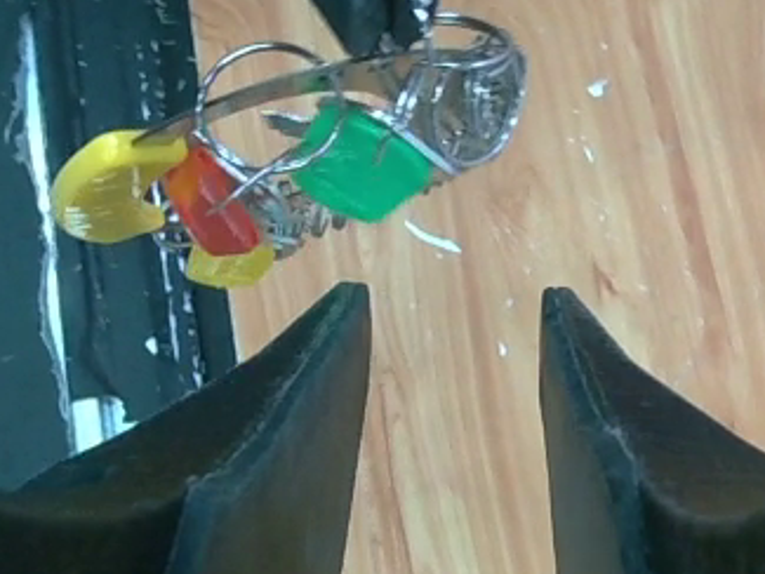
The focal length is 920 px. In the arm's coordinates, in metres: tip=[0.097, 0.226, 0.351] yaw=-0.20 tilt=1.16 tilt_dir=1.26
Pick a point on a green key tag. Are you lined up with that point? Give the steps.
Green key tag: pixel (370, 170)
Spot straight below the gripper: (311, 408)
Gap right in the picture ≈ -0.015 m (measured parallel to the ground, though from here the point appears right of the landing spot)
Gap up in the picture ≈ 0.022 m
Picture right, in the arm's axes = (cos(yaw), sin(yaw)) = (cos(-0.20), sin(-0.20)) = (0.980, -0.199)
Picture up, in the arm's axes = (-sin(yaw), cos(yaw)) = (0.199, 0.980)
Move = gap right * picture right + gap up * picture up = -0.015 * (0.980, -0.199) + 0.022 * (0.199, 0.980) = (-0.010, 0.025) m
New position = tip + move = (0.097, 0.226) + (-0.010, 0.025) = (0.087, 0.251) m
Distance to move = sqrt((-0.010)^2 + 0.025^2) = 0.027 m
Lined up (within 0.02 m)? 0.027 >= 0.02, so no
